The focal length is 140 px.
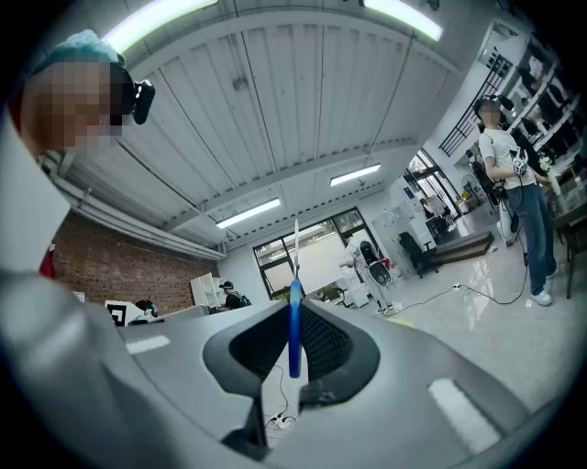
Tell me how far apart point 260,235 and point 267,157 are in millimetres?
2346

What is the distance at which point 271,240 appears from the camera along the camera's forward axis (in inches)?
154.39

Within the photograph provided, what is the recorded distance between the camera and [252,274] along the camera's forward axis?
142.04 inches

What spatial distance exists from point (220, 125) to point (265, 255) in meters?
3.285

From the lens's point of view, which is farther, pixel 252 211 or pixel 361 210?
pixel 361 210

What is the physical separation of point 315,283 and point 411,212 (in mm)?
3369

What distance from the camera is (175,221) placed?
1.958 m

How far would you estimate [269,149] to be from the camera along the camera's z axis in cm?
168.8

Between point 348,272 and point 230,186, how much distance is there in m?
2.988

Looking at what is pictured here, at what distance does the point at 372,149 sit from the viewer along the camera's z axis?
210.0 centimetres

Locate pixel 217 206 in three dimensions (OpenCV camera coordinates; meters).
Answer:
(-1.228, -0.390, 2.002)

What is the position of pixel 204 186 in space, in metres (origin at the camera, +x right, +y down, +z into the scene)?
(-1.338, -0.657, 1.755)

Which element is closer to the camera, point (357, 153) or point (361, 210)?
point (357, 153)

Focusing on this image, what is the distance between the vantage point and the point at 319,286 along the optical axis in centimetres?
354.2

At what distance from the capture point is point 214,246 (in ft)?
11.652

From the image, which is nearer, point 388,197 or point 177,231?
point 177,231

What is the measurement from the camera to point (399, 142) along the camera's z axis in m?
2.242
